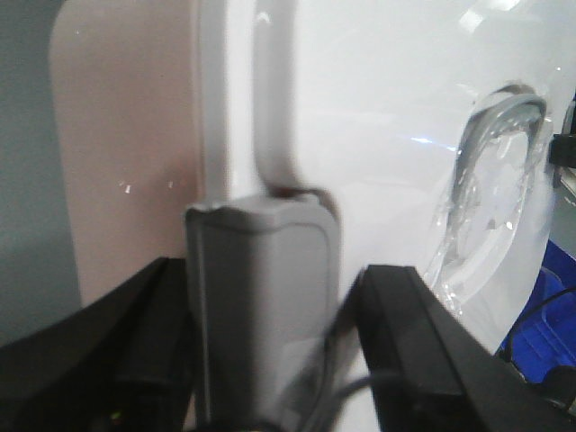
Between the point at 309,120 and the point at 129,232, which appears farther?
the point at 129,232

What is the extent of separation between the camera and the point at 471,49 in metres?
0.163

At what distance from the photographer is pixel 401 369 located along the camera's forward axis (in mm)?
75

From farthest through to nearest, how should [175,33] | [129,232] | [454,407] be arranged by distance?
1. [129,232]
2. [175,33]
3. [454,407]

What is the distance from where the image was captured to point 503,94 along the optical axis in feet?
0.669

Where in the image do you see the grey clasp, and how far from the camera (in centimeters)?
(261, 270), 8.5 centimeters

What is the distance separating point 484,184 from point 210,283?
0.186 metres

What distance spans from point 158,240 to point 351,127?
58 millimetres

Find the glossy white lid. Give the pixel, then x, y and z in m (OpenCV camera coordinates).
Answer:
(378,117), at (0.027, -0.021, 0.120)

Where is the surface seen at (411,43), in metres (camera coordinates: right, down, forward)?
(0.037, -0.043, 0.124)

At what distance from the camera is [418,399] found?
2.75 inches

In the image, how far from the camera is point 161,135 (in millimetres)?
104

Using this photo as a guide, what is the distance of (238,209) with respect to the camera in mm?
82

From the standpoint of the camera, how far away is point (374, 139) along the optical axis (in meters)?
0.120

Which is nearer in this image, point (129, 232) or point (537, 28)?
point (129, 232)

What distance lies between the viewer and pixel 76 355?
70mm

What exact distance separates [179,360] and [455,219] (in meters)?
0.159

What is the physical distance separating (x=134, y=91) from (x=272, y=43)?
1.44 inches

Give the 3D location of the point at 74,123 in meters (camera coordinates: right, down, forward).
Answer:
(-0.058, -0.021, 0.127)
